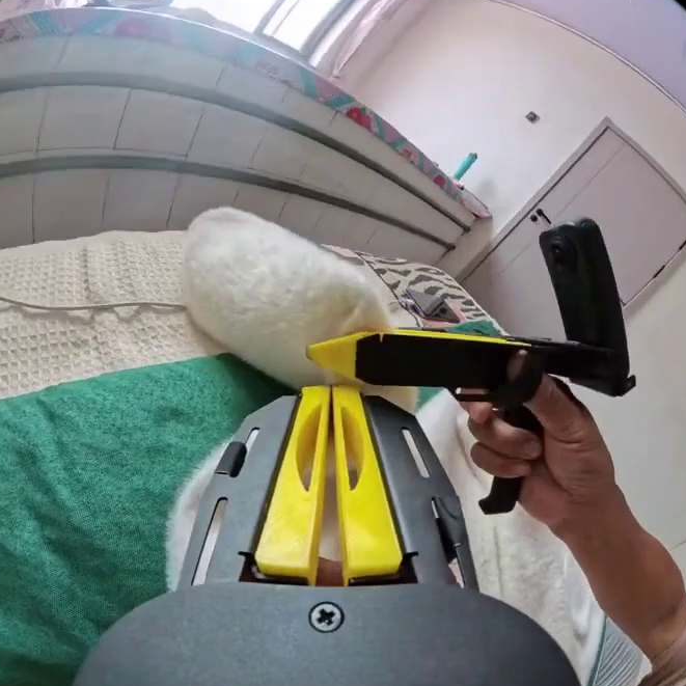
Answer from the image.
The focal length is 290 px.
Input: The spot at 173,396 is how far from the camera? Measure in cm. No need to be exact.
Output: 20 cm
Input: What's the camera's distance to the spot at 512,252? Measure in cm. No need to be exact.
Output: 213 cm
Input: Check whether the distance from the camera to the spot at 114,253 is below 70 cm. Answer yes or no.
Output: Yes
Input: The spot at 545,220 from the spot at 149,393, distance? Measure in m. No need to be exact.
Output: 2.65 m
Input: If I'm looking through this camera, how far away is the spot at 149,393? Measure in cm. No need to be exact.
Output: 19 cm
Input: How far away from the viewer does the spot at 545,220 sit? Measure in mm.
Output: 1910 mm
